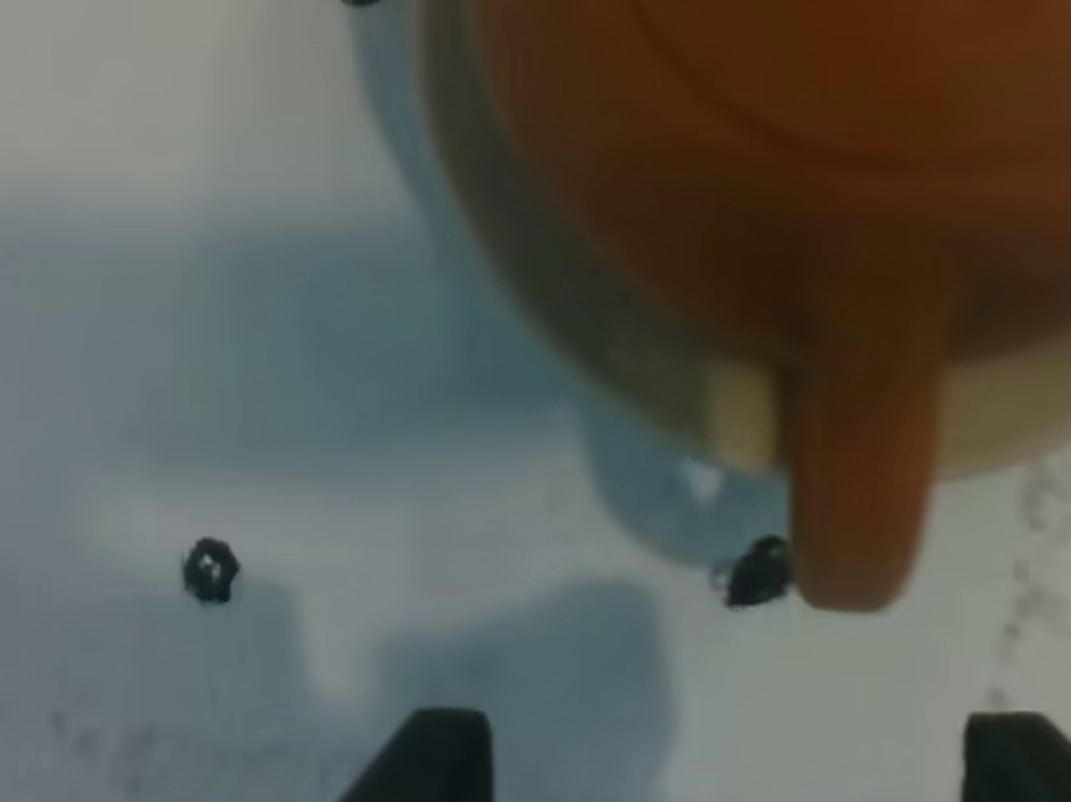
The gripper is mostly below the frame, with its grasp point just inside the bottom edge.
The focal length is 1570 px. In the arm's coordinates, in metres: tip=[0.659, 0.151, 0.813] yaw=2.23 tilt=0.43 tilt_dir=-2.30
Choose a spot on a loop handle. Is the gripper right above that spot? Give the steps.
Loop handle: pixel (862, 460)
Where the gripper would land: (766, 647)
Error right in the image: about 0.011 m
Error up in the image: about 0.023 m
Image right, in the arm's axes = (cos(yaw), sin(yaw)) = (cos(2.23), sin(2.23)) = (-0.612, 0.790)
Image up, in the arm's axes = (-sin(yaw), cos(yaw)) = (-0.790, -0.612)
Move = error right * image right + error up * image up = 0.011 * (-0.612, 0.790) + 0.023 * (-0.790, -0.612) = (-0.025, -0.005) m
Goal = tip + move = (0.659, 0.151) + (-0.025, -0.005) = (0.634, 0.146) m
Length of the move = sqrt((-0.025)^2 + (-0.005)^2) = 0.025 m
Lined up (within 0.02 m)? 0.025 >= 0.02, so no
